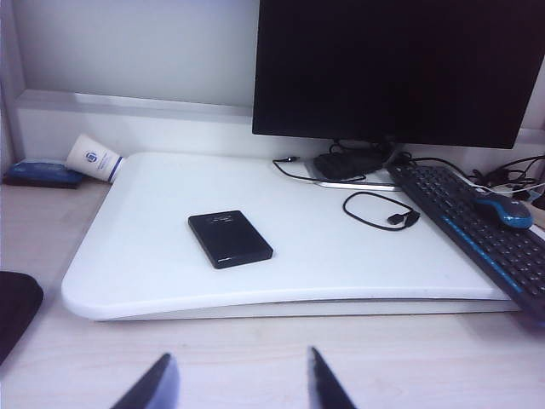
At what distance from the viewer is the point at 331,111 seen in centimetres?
73.3

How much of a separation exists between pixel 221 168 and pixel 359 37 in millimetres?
349

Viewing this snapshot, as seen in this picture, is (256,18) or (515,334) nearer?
(515,334)

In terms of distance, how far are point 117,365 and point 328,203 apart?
413mm

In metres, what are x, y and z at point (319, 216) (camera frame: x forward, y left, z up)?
(0.634, -0.066, -0.017)

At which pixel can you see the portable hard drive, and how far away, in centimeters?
(231, 239), 51.8 centimeters

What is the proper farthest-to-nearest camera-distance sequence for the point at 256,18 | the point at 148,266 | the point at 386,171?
the point at 386,171
the point at 256,18
the point at 148,266

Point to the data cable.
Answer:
[411, 219]

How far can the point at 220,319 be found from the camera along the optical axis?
1.571ft

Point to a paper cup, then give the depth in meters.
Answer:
(94, 158), 0.735 meters

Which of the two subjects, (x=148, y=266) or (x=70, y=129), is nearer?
(x=148, y=266)

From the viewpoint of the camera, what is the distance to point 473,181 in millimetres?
916

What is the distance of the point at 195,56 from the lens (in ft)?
2.498

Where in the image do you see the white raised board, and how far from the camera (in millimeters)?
[153,281], 441 millimeters

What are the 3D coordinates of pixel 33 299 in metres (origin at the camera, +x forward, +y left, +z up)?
(0.444, 0.282, -0.108)

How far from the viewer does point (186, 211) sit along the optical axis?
595 mm

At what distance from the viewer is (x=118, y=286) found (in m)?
0.427

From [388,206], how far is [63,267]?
525 millimetres

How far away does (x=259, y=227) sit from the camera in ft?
1.903

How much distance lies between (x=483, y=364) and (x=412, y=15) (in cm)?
55.7

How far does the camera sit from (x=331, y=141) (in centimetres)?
84.5
